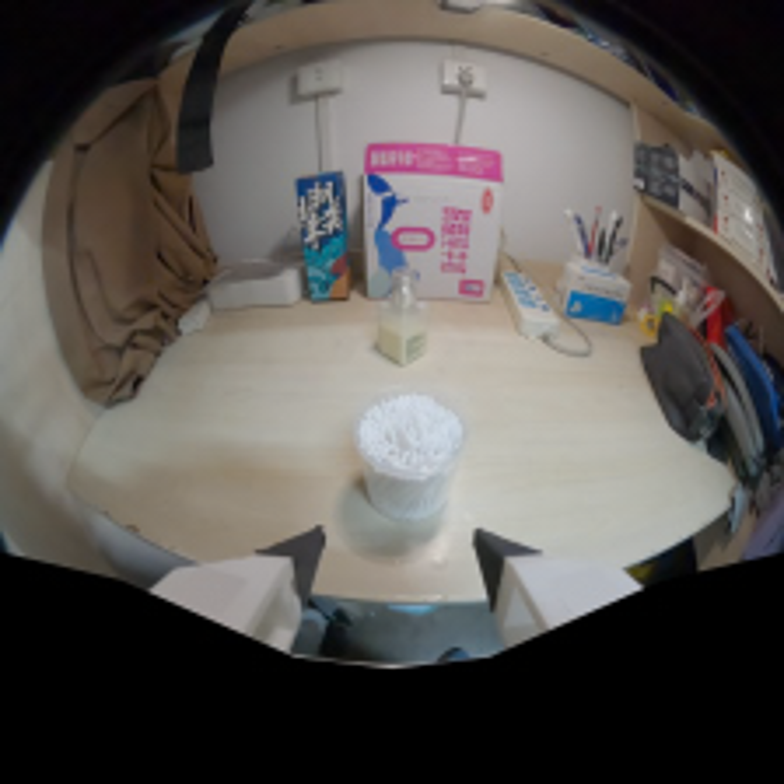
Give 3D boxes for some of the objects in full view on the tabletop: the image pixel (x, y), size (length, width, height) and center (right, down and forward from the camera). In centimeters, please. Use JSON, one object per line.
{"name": "cotton swab container", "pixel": [411, 446], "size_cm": [7.2, 7.0, 7.6], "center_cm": [1.3, 5.6, 23.0]}

